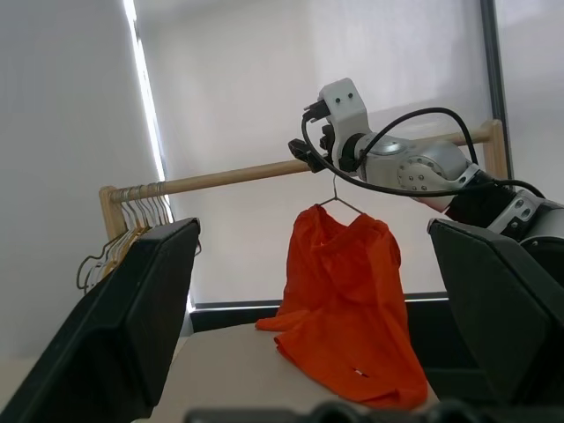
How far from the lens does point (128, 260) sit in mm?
74

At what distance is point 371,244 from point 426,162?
0.273 m

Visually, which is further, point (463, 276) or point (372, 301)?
point (372, 301)

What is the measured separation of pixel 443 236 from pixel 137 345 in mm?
85

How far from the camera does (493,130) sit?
1.878 ft

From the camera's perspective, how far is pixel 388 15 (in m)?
1.129

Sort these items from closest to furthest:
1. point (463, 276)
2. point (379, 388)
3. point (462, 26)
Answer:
point (463, 276) < point (379, 388) < point (462, 26)

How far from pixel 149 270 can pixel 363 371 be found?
488 millimetres

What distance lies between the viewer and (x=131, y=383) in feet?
0.227

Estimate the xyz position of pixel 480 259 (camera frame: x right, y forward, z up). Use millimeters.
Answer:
(47, 80, -11)

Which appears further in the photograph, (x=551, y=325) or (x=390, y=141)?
(x=390, y=141)

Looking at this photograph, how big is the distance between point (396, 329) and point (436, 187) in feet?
0.782

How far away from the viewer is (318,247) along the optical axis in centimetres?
69.7

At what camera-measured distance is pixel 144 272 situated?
70 mm

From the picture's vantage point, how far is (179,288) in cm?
8.7

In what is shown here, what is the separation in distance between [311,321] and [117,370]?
24.07 inches

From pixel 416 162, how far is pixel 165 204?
566 mm

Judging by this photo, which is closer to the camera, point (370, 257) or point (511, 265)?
point (511, 265)

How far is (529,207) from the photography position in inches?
11.99

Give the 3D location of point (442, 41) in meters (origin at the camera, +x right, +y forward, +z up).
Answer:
(0.517, 1.102, 0.547)

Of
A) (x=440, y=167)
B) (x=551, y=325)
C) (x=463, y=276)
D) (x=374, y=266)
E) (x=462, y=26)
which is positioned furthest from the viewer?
(x=462, y=26)

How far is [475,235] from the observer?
0.084m

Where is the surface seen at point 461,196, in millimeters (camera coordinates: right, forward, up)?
(173, 332, 16)
